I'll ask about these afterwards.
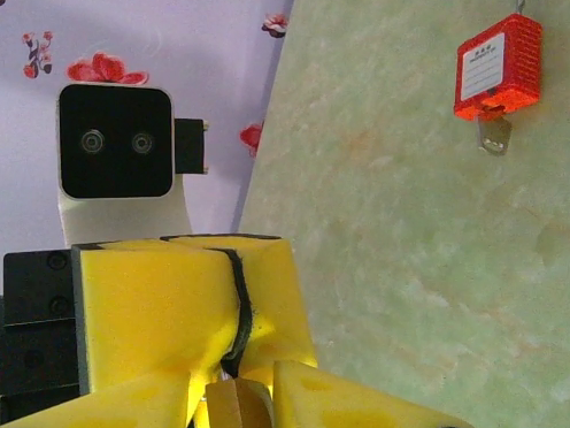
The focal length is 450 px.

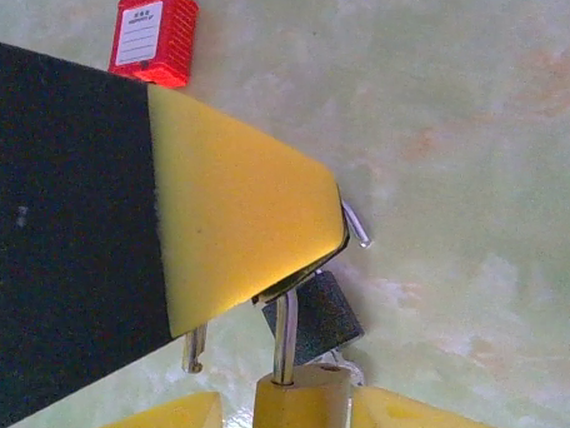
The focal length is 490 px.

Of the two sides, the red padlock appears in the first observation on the right.
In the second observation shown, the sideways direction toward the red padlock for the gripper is left.
